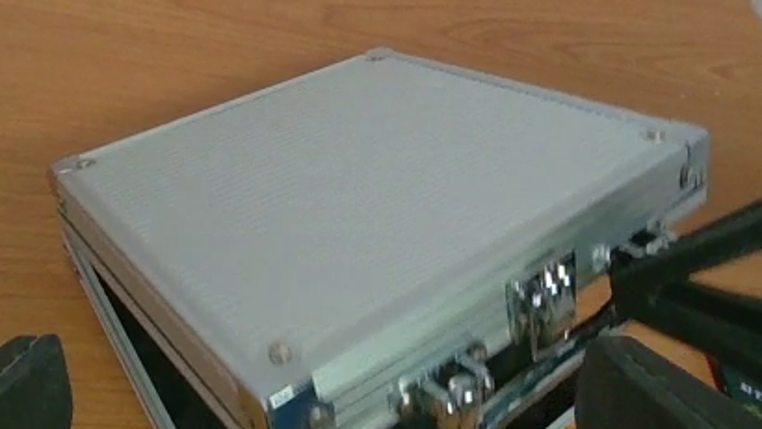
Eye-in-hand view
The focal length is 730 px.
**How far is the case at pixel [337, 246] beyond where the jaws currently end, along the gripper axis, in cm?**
13.2 centimetres

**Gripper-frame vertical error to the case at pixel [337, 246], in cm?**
6.9 centimetres down

